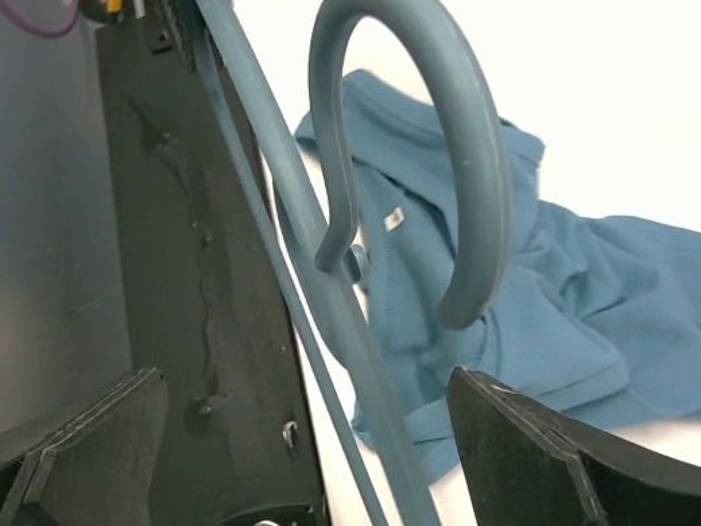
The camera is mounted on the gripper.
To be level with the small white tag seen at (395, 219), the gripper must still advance 8.4 inches.
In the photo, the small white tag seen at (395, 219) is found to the right of the gripper.
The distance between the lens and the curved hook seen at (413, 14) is 2.6 inches.
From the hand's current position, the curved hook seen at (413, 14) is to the right.
